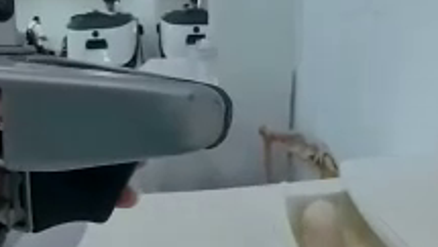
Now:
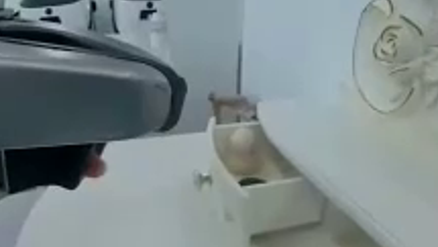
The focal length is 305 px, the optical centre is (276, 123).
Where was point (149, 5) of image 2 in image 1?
[196, 29]
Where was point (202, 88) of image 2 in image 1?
[251, 120]
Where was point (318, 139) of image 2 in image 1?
out of view
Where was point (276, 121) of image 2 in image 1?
[371, 194]
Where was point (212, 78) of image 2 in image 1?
[263, 110]
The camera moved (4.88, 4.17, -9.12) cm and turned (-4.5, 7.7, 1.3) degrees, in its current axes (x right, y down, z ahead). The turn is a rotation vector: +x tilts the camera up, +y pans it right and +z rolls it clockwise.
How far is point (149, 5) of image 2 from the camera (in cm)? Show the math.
Same point in image 1: (196, 29)
Lens distortion: too large to triangulate
Estimated depth ≈ 216.7 cm
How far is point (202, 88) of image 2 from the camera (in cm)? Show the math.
Same point in image 1: (251, 120)
Lens distortion: small
Corrected for the turn = (251, 120) rotated by (4.5, -7.7, -1.3) degrees = (208, 97)
Shift in y = 97 - 88 = 9 px, too small to triangulate
Estimated depth ≈ 106.2 cm
